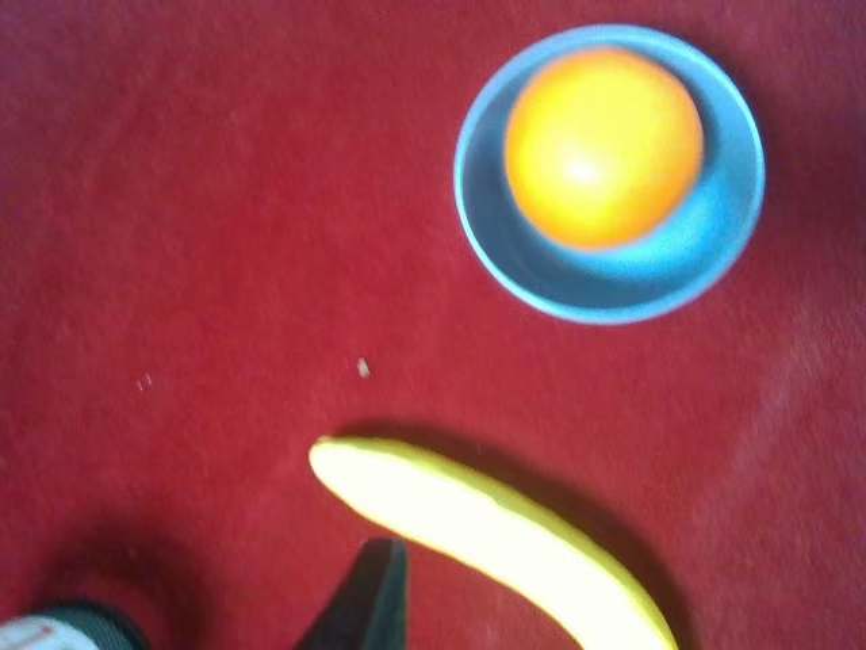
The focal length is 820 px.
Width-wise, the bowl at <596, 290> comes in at 126 mm.
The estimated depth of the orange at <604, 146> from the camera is 326 mm.
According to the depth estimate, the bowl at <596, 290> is 358 mm from the camera.
